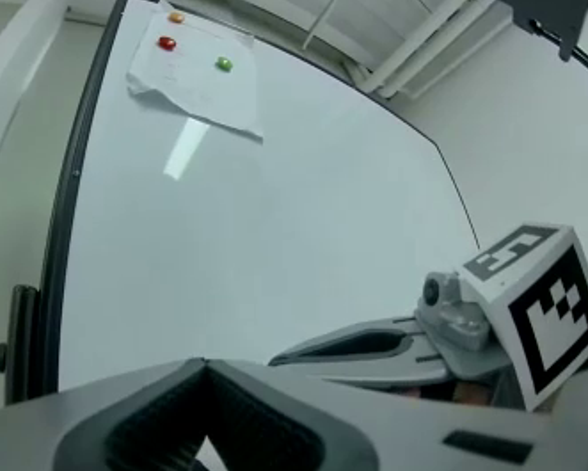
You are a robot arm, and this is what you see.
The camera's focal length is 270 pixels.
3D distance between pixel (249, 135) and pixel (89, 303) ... 30.3 cm
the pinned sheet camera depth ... 34.6 cm
